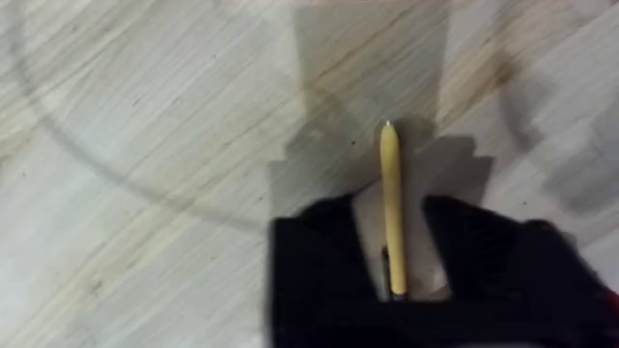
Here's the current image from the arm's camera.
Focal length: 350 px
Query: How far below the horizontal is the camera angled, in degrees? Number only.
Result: 65
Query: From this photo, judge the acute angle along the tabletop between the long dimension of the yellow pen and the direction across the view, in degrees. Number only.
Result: 81
